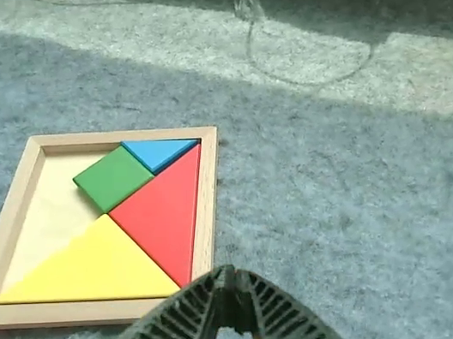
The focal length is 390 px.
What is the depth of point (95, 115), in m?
0.27
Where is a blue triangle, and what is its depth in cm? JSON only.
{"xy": [154, 155], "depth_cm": 23.4}
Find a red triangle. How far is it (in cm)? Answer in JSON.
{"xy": [157, 216], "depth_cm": 21.2}
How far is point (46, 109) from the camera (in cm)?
26.9
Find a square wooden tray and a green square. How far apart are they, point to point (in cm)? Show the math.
Square wooden tray: at (15, 241), depth ~ 21.3 cm
Green square: at (117, 176), depth ~ 22.7 cm
Gap in the image plane ~ 6.2 cm
Depth gap = 22.7 - 21.3 = 1.4 cm
Distance = sqrt(gap in the image plane**2 + depth gap**2) = sqrt(6.2**2 + 1.4**2) = 6.4 cm
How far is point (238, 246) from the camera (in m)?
0.21
